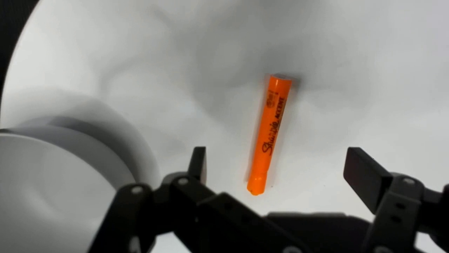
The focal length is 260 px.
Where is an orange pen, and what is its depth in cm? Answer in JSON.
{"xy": [279, 84], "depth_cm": 21.4}
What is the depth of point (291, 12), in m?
0.21
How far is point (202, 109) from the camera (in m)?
0.24
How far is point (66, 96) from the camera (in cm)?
24.2
